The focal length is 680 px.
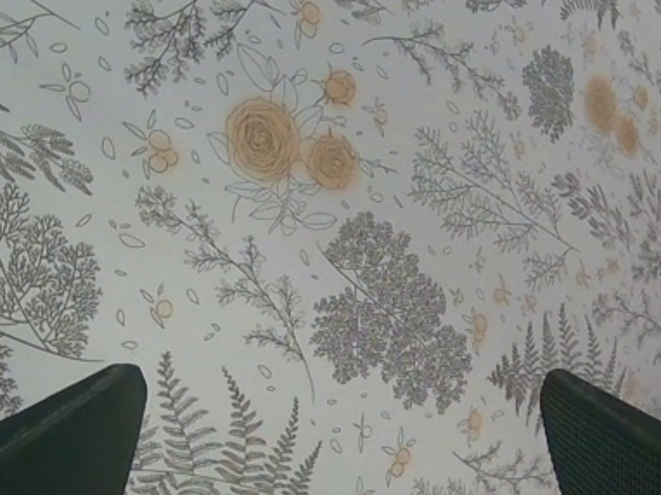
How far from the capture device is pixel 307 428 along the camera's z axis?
0.333 meters

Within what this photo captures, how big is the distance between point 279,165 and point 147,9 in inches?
3.46

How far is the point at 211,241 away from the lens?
0.307 meters

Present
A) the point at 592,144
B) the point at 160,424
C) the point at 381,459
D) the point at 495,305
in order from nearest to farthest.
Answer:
the point at 160,424, the point at 381,459, the point at 495,305, the point at 592,144

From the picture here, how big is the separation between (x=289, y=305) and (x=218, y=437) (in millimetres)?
71

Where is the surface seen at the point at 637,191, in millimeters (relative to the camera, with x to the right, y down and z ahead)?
(236, -43, 521)

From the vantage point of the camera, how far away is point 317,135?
0.344m

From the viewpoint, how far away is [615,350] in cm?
49.8

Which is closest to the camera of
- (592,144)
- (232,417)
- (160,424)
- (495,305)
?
(160,424)

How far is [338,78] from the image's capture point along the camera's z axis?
1.158 feet

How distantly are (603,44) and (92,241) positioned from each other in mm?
395

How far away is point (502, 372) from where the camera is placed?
421 millimetres

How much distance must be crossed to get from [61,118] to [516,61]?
0.945 feet

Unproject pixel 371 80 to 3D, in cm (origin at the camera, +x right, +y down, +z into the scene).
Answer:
(2.2, -8.7, 36.6)

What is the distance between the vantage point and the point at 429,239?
388 millimetres

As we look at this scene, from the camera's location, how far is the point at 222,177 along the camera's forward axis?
0.312m

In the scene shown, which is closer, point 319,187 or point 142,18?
point 142,18

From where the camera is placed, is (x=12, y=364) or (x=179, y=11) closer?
(x=12, y=364)

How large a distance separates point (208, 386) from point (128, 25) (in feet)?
0.517

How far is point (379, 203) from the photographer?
1.204ft

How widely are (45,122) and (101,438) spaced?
0.587 ft

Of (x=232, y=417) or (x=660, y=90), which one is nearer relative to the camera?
(x=232, y=417)

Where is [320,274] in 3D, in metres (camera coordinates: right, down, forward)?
(-0.005, 0.014, 0.342)
